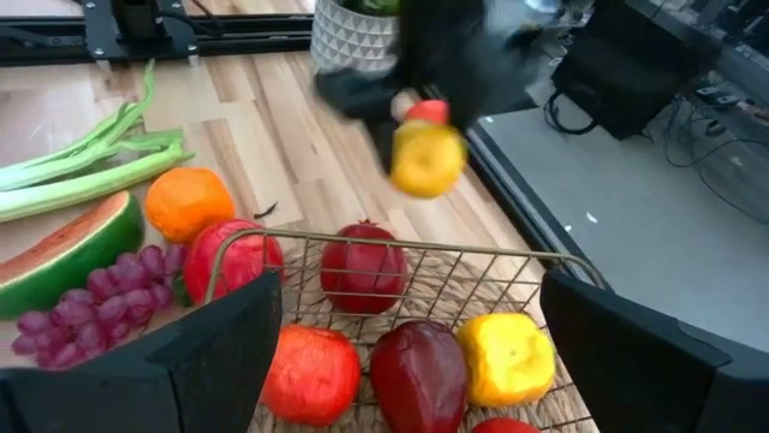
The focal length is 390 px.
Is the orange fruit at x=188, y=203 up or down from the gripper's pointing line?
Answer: Down.
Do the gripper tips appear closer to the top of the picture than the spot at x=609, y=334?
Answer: Yes.
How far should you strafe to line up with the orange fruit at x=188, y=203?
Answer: Left: 0.178 metres.
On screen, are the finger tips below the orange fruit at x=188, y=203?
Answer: Yes.
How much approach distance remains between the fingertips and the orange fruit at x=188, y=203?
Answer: About 0.223 metres.
